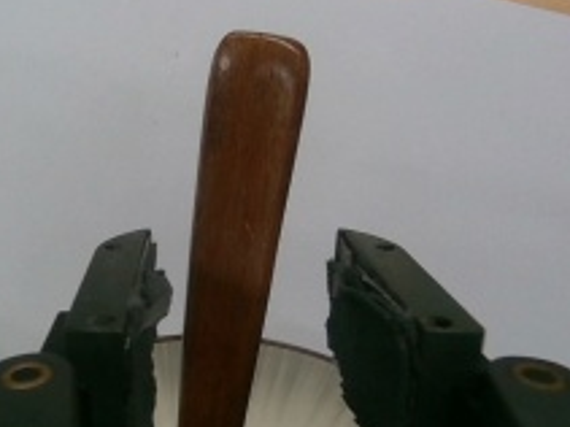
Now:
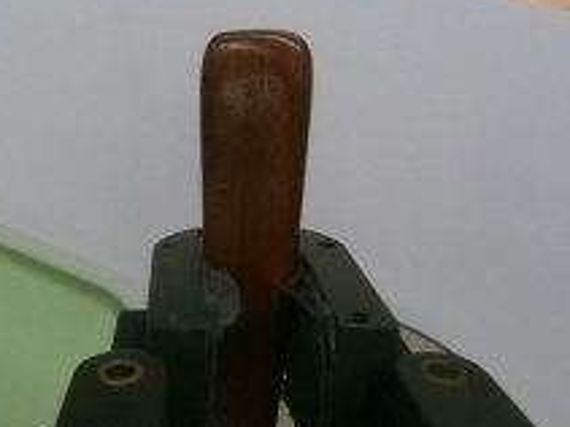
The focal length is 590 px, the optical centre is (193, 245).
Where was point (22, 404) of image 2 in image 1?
out of view
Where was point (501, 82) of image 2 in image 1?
[413, 66]
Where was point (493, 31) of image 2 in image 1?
[398, 13]
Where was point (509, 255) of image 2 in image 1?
[445, 260]
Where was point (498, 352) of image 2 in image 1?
hidden
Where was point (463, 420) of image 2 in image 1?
on the gripper
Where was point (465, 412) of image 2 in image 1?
on the gripper
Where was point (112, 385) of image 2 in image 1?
on the gripper
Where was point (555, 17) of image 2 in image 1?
out of view
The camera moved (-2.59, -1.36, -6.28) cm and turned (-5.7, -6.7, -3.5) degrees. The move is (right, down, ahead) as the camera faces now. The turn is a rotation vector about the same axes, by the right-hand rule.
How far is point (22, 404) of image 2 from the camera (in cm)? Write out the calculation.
Match in image 1: out of view, so can't triangulate
Estimated depth ≈ 24.8 cm
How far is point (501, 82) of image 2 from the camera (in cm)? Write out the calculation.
Match in image 1: (413, 66)
Lens distortion: small
Without the rotation = (413, 66) rotated by (5.7, 6.7, 3.5) degrees = (519, 5)
Shift in y = 5 - 82 = -77 px
Pixels from centre = 5 - 245 = -240 px
Depth = (focal length · move down - pixels from centre · move ahead) / shift = (590 · (-1.36) - (-240) · (-6.28)) / (-77) = (-802.4 - 1507.2) / (-77) = -2309.6 / (-77) = 30.0 cm
